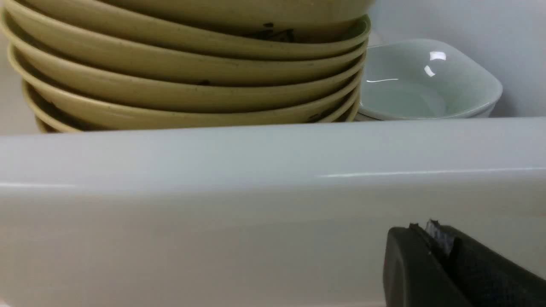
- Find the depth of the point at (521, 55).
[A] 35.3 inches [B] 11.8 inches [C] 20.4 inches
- [B] 11.8 inches
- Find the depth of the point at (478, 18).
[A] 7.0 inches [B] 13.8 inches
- [B] 13.8 inches
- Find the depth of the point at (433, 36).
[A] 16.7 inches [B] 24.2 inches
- [A] 16.7 inches
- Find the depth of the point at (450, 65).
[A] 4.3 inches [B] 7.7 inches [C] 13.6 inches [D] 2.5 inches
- [C] 13.6 inches
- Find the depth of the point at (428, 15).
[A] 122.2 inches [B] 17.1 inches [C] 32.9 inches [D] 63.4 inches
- [B] 17.1 inches
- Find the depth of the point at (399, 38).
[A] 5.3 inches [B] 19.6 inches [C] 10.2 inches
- [B] 19.6 inches
